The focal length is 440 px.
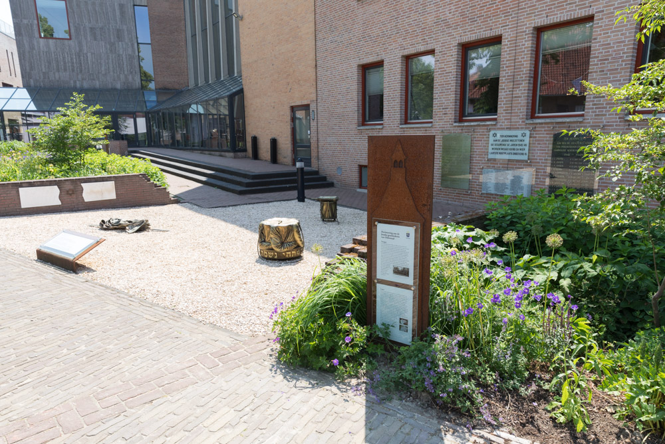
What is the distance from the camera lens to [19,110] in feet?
90.4

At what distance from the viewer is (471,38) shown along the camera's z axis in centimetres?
1070

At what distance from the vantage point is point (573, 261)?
428 centimetres

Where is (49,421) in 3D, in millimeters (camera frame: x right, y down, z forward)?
(-1978, 1394, 3055)

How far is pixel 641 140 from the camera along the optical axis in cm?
334

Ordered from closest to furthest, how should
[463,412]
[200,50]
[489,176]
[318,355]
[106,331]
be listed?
[463,412] < [318,355] < [106,331] < [489,176] < [200,50]

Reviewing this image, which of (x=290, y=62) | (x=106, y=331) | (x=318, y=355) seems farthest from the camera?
(x=290, y=62)

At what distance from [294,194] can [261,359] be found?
419 inches

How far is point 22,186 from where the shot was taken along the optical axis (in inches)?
430

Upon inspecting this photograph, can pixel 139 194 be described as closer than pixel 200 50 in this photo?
Yes

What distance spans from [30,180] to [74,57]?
2602cm

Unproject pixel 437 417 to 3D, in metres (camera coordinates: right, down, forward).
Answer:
(0.72, 1.34, 3.01)

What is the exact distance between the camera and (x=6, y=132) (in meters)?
27.3

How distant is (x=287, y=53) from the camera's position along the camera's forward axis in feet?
57.6

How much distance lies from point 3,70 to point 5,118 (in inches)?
708

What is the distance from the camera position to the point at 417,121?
41.1ft

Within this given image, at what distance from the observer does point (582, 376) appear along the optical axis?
9.86 feet

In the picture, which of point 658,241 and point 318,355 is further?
point 658,241

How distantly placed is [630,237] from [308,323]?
12.8ft

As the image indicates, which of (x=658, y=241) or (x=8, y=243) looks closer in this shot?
(x=658, y=241)

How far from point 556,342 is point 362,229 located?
19.8 feet

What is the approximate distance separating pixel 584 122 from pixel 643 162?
6.49 meters

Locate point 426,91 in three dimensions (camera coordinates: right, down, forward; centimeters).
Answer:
(264, -365, 1224)
